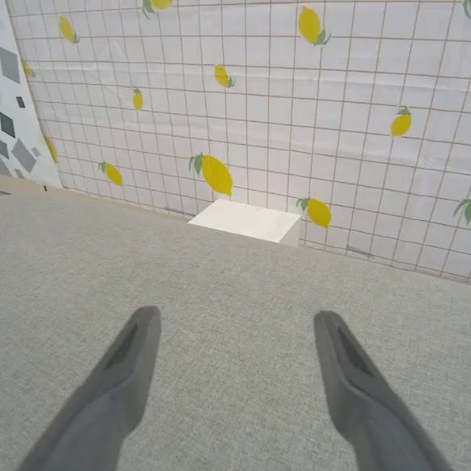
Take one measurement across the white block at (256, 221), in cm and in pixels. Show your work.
Real size ≈ 21.6 cm
Endpoints: (201, 211), (301, 230)
Size in pixels = √((301 - 201)² + (230 - 211)²) = 102 px
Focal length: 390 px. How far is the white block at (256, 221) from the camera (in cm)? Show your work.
Depth = focal length · real size / size in pixels = 390 · 21.6 / 102 = 82.6 cm
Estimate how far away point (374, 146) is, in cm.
66.2
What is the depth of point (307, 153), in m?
0.72
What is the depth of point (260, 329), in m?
0.24
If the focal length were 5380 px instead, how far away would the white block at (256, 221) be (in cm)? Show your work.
Depth = focal length · real size / size in pixels = 5380 · 21.6 / 102 = 1139.3 cm
